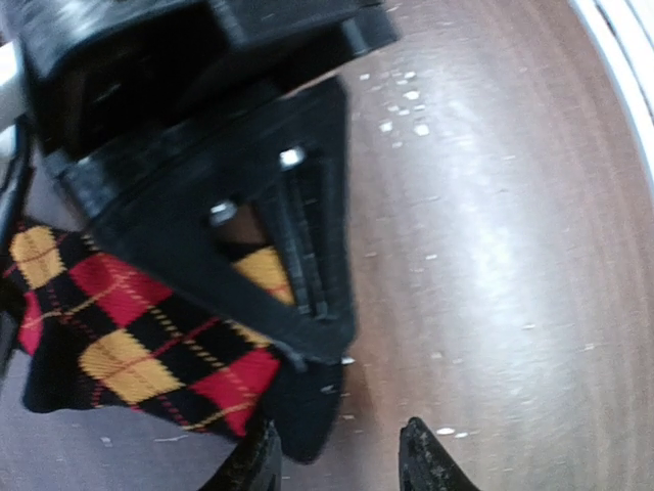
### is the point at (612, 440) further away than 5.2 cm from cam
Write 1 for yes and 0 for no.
1

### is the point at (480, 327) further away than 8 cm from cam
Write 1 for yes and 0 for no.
1

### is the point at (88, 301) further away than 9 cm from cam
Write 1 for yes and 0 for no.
1

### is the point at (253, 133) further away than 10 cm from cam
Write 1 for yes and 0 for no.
0

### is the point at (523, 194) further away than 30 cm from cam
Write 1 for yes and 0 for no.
0

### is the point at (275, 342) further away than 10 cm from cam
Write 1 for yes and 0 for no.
0

